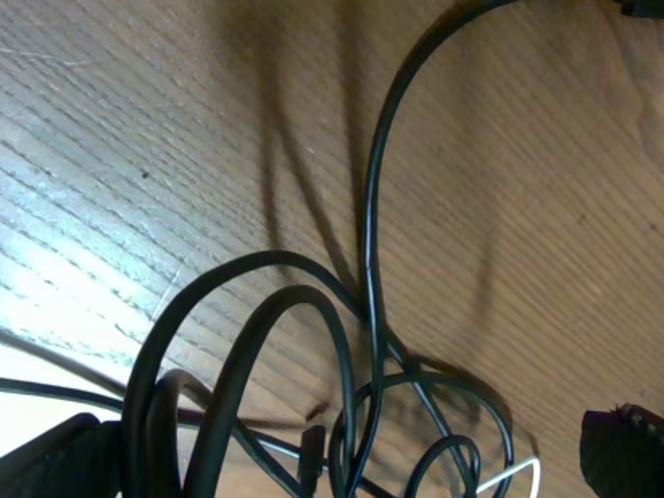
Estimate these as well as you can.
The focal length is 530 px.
How far away does the point at <310, 252> sit from the point where this was shot? Answer: ~19.1 centimetres
Please identify which of the point at <408, 307> and the point at <376, 18> is nearest the camera. Answer: the point at <376, 18>
Which is farther away in this picture, the point at <627, 271> or the point at <163, 65>? Answer: the point at <627, 271>
How far away from the viewer does the point at <305, 53> sit? Answer: ~16.4 centimetres
Camera-to-point at <26, 13> range? Answer: ~14.6 centimetres
How far do you reckon the point at <163, 65> is from the point at <310, 252>? Answer: ~7.7 centimetres
Let me check the distance from the point at <26, 13> to the point at <408, 307>. Answer: ~15.7 centimetres
Any idea how far the point at <305, 53> is from the point at <627, 271>? Answer: ~17.0 centimetres
